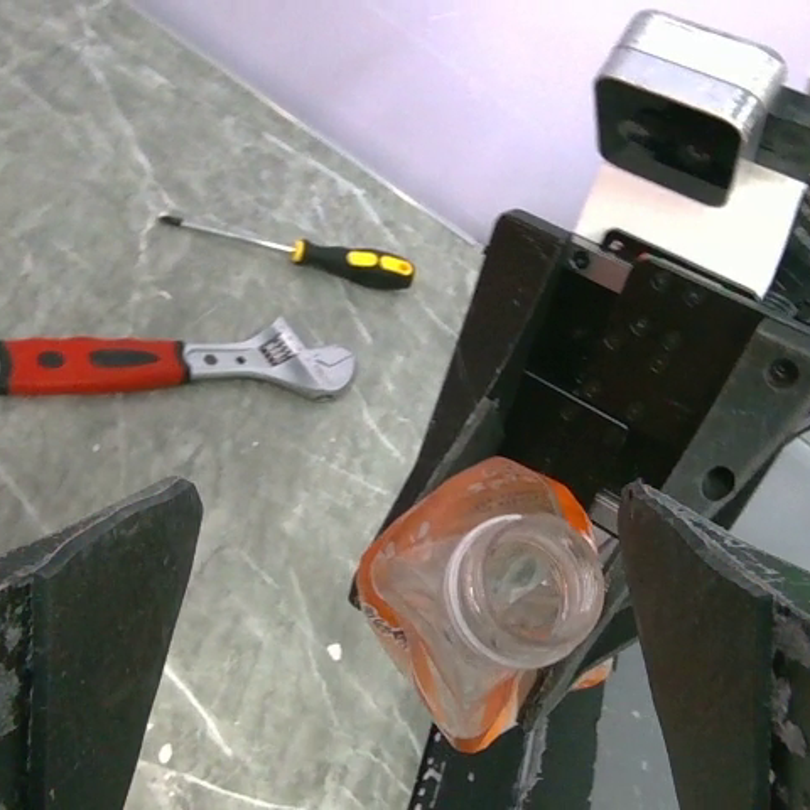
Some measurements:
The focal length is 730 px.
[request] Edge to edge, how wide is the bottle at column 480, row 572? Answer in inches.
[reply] I'd put it at 2.2 inches.
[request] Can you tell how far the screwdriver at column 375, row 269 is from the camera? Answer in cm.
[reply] About 58.8 centimetres.
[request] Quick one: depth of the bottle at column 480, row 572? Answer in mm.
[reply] Roughly 157 millimetres from the viewpoint.
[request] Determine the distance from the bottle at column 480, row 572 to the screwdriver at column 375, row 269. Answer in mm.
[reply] I'd say 460 millimetres.
